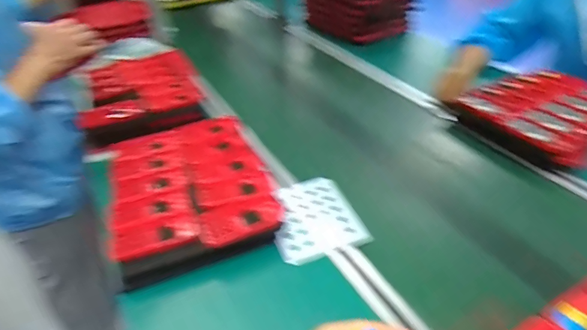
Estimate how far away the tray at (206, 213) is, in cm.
74.0
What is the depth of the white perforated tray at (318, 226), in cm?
69.1
